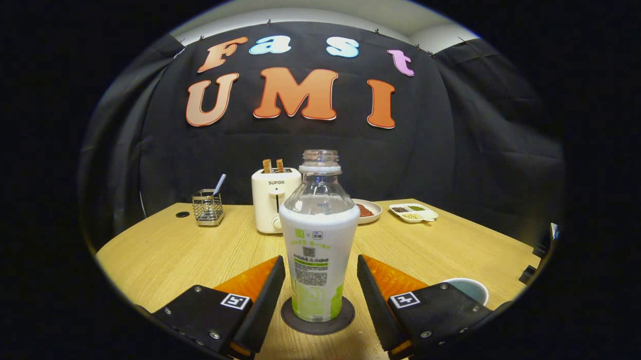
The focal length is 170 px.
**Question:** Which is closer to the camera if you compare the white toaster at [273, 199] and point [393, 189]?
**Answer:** the white toaster at [273, 199]

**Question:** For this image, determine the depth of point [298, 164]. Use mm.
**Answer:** about 662 millimetres

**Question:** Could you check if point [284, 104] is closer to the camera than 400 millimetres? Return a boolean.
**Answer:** false

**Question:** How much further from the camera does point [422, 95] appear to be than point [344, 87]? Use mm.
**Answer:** about 119 millimetres

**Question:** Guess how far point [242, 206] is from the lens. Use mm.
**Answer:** about 561 millimetres

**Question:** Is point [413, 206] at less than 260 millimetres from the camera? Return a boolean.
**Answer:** false

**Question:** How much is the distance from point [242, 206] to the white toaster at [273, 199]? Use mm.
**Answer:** about 291 millimetres

